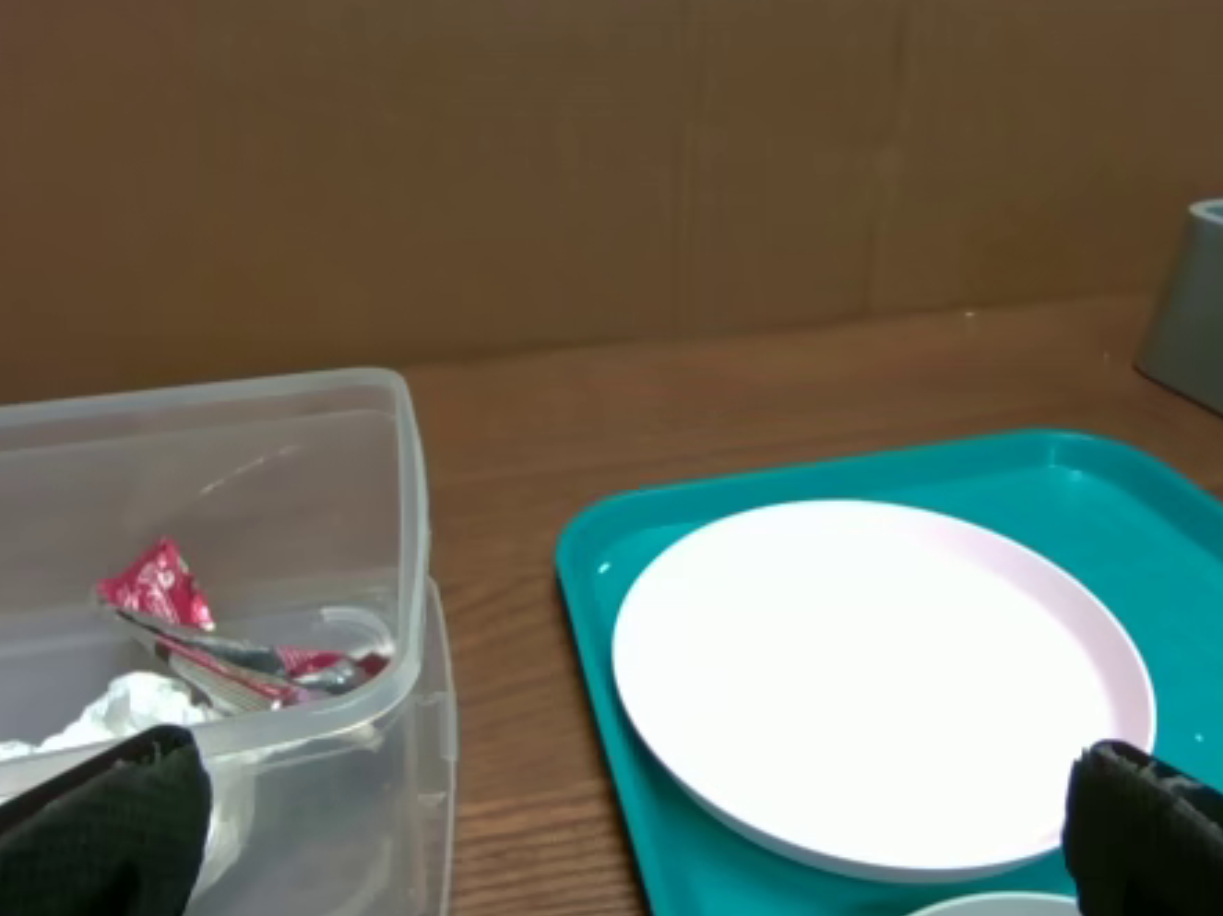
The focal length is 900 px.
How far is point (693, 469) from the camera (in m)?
0.48
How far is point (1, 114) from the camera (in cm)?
48.3
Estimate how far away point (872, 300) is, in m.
0.66
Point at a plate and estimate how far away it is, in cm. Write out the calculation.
Location: (875, 673)
Edges: (618, 691), (1152, 691)
Size in pixels = 1152 - 618 = 534 px
Actual size ~ 18.2 cm
Distance from the camera = focal length * actual size / size in pixels = 900 * 18.2 / 534 = 30.7 cm
